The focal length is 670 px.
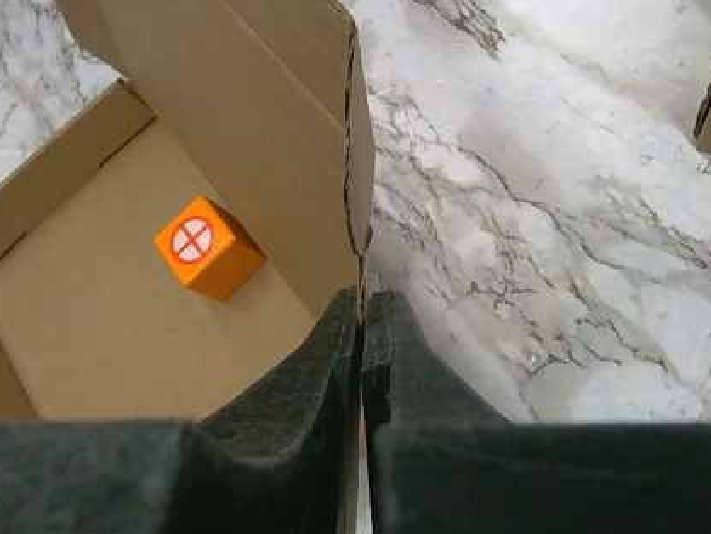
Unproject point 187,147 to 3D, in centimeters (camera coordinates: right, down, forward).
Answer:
(-7.2, -5.2, 29.1)

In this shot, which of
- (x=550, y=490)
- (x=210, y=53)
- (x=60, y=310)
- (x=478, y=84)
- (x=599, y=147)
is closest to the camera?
(x=550, y=490)

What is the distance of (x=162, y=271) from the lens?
30.8 cm

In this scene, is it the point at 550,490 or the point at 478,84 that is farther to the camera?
the point at 478,84

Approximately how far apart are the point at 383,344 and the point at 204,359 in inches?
7.68

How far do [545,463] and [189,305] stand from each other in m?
0.278

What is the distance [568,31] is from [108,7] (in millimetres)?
192

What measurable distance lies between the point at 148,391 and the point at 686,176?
0.240 m

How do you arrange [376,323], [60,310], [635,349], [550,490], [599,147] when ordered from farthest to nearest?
[60,310]
[599,147]
[635,349]
[376,323]
[550,490]

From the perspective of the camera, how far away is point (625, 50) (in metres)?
0.276

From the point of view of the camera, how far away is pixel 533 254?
0.268 m

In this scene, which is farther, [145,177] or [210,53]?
[145,177]

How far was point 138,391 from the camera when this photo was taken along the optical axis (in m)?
0.297

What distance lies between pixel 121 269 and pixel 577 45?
0.755 feet

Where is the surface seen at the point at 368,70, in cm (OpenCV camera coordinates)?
(0.6, -9.3, 31.2)

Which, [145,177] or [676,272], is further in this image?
[145,177]

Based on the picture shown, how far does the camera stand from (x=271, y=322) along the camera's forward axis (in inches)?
11.09

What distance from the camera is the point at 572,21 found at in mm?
287

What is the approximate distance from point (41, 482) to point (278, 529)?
0.024m

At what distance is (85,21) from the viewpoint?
283 millimetres

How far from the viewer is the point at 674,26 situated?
273mm

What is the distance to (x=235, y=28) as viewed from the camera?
15.9cm

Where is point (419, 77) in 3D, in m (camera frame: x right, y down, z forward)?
(0.029, -0.088, 0.303)
